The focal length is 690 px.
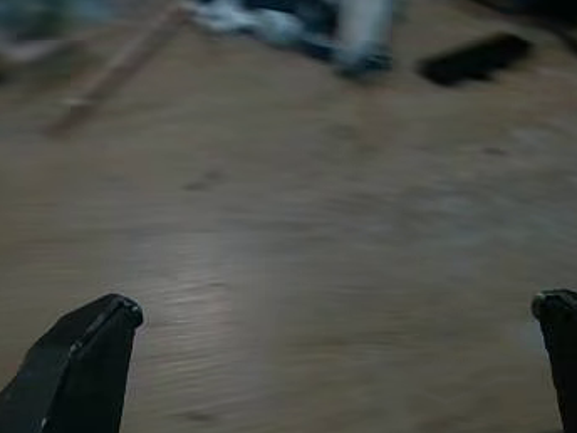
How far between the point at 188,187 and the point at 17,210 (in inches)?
3.05

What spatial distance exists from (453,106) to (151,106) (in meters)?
0.171

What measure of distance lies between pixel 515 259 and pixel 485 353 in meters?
0.056

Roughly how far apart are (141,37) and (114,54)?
0.024 metres

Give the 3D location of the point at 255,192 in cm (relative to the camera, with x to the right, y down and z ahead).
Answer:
(-1.5, -1.1, 32.4)

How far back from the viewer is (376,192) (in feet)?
1.064

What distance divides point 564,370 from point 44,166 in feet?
0.959

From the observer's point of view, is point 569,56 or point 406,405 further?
point 569,56

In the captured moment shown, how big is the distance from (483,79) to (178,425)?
11.50 inches

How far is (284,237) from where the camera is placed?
0.298m

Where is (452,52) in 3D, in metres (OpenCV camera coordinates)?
(0.103, -0.103, 0.438)

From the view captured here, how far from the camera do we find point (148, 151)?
35.3cm

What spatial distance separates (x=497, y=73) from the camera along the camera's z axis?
0.429m

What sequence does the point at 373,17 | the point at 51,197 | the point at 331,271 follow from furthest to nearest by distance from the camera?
the point at 373,17 → the point at 51,197 → the point at 331,271

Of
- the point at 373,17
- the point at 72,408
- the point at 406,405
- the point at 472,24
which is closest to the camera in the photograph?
the point at 72,408

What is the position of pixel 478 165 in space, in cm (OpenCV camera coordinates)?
(9.5, -2.5, 34.4)

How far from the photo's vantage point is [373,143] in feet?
1.181

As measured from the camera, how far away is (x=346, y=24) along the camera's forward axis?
437mm

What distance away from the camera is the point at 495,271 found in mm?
281

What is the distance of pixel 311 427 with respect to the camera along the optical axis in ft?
0.729

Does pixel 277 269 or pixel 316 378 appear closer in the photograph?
pixel 316 378

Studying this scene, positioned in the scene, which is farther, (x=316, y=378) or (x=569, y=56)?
(x=569, y=56)

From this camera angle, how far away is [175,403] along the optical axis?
229 mm
